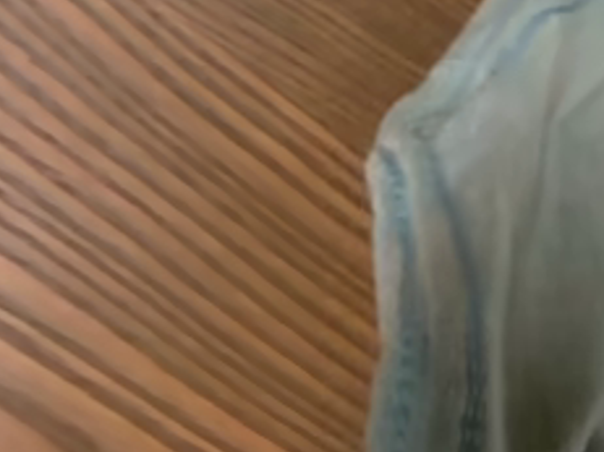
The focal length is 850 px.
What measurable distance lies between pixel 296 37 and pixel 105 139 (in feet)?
0.178

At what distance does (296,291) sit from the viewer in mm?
239

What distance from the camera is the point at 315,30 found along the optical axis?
0.730 ft

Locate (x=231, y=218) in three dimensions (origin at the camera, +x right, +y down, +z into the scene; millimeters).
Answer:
(-17, -2, 234)

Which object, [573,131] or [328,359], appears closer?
[573,131]

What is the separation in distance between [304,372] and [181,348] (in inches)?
1.34

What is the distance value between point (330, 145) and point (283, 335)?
0.181 ft

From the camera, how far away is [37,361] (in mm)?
244

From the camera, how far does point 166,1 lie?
0.221 m

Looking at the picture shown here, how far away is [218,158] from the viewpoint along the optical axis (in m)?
0.230

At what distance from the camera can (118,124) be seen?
22.8cm

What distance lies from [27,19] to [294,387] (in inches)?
4.54

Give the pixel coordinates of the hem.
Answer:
(432, 385)

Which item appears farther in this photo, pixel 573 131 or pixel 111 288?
pixel 111 288

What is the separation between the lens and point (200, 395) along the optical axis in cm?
24.7

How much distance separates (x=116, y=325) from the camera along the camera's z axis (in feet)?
0.793

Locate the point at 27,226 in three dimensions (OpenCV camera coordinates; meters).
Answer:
(-0.067, 0.001, 0.235)
